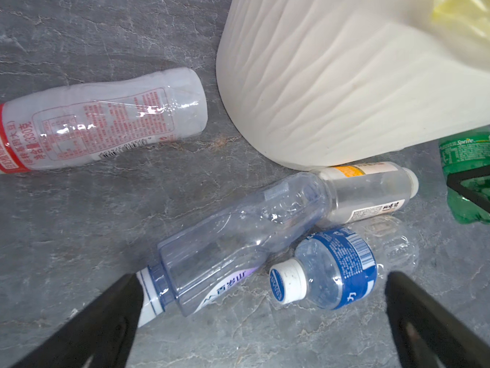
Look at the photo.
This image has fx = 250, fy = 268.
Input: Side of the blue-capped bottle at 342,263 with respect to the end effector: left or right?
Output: Right.
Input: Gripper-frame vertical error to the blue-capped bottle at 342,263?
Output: 92 mm down.
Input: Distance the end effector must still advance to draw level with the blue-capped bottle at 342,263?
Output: Approximately 88 mm.
